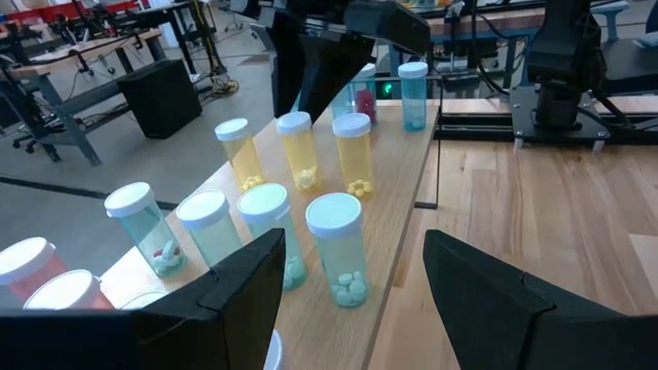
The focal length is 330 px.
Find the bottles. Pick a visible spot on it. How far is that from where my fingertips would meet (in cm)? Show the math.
Where the fingertips would meet: pixel (362, 246), depth ≈ 11.0 cm
Bottles: pixel (336, 247), depth ≈ 15.3 cm
Ahead = object depth - fingertip depth = 15.3 - 11.0 = 4.3 cm
Right of the fingertips ≈ -0.8 cm
Down from the fingertips ≈ 0.8 cm
Total distance = √(ahead² + right² + down²) = √(4.3² + (-0.8)² + 0.8²) = 4.4 cm
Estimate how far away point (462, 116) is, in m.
0.606
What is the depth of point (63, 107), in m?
2.669
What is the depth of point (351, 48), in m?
0.262
